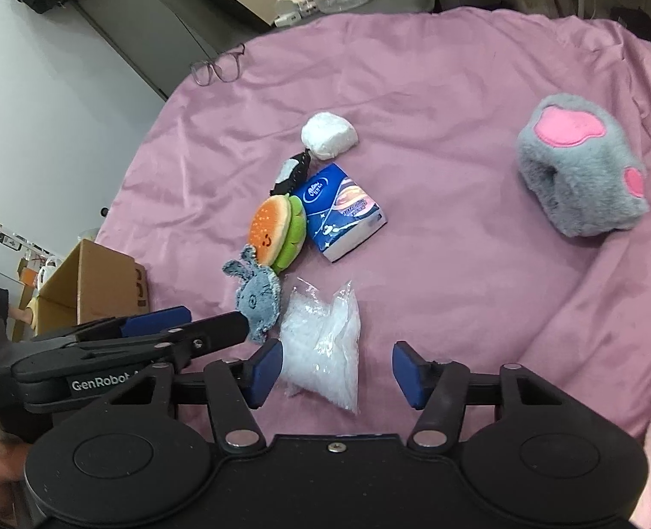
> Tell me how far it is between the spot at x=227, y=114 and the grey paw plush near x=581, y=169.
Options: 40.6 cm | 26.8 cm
40.6 cm
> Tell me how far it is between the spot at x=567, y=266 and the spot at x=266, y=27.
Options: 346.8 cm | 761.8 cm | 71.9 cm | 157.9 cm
71.9 cm
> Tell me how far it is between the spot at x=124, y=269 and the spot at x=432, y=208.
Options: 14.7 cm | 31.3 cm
31.3 cm
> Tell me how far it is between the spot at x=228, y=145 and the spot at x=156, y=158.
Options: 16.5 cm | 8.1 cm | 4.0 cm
16.5 cm
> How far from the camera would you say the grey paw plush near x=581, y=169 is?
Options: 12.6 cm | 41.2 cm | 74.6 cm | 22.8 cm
12.6 cm
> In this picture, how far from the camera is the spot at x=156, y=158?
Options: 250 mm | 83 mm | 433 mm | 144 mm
433 mm
